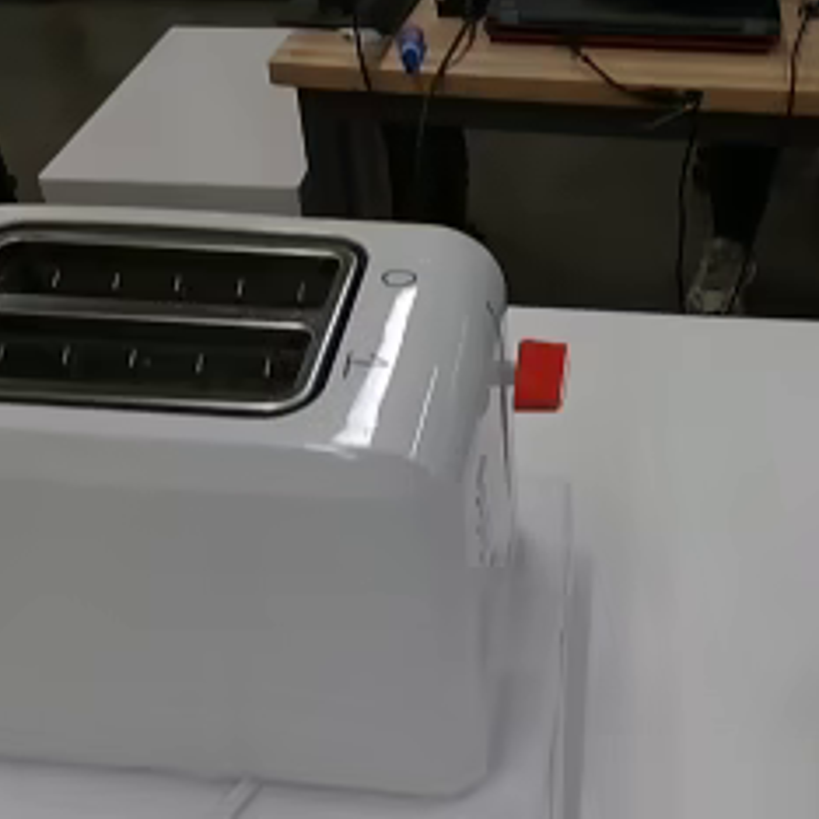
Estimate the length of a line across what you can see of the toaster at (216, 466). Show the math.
Actual size: about 23.3 cm
Opposite edges: (201, 776), (228, 220)
Size in the image = sqrt((228 - 201)^2 + (776 - 220)^2) = 557 px
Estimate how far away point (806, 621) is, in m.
0.567
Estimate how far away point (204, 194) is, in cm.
145.5
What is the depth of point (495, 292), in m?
0.422
